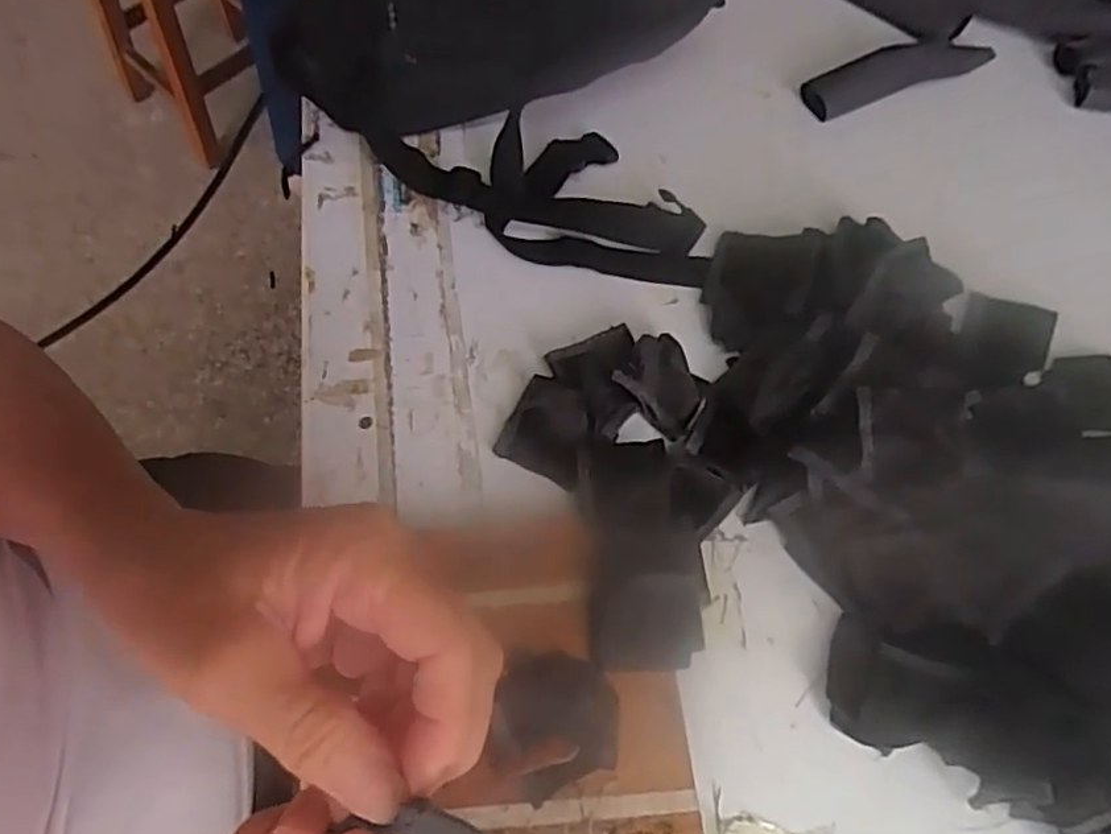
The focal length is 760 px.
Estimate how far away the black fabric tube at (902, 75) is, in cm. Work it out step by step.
Endpoints: (807, 109), (990, 48)
True size: about 13.4 cm
Size in the image = sqrt((990 - 807)^2 + (109 - 48)^2) = 193 px
Depth = focal length * true size / size in the image = 760 * 13.4 / 193 = 52.8 cm
